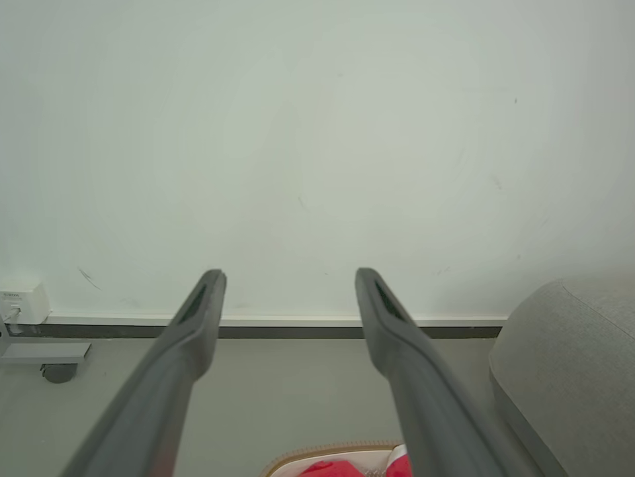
(1) Pixel (501, 236) is how far from the camera?
A. 31.7 in B. 8.0 in C. 15.9 in
Solution: A.
(2) How far does pixel (139, 214) lie from the point of view of this shot?
A. 45.7 in B. 25.0 in
Solution: B.
(3) What is the distance between the camera and pixel (168, 403)?
A. 2.5 in B. 3.5 in
Solution: A.
(4) How far off is pixel (300, 258) from pixel (168, 403)?
A. 26.6 in B. 12.2 in C. 18.1 in
Solution: A.
(5) Can you tell me whether pixel (88, 101) or pixel (578, 198) is closer to the camera?
A. pixel (578, 198) B. pixel (88, 101)
Solution: B.
(6) Pixel (135, 47) is less than 40 in from camera, true?
A. Yes B. No
Solution: A.
